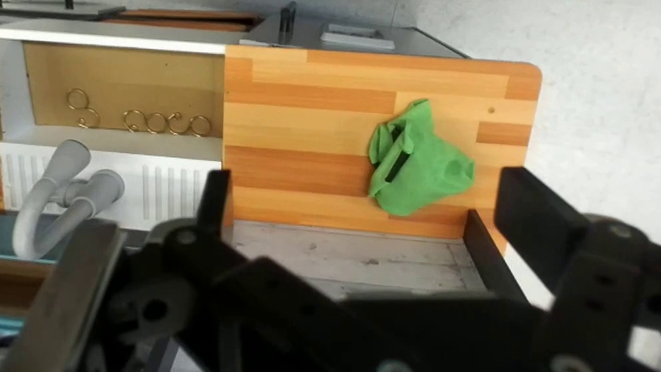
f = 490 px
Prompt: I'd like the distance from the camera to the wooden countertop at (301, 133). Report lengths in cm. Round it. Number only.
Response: 66

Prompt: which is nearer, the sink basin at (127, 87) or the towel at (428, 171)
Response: towel

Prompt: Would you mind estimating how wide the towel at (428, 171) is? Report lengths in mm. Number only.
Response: 124

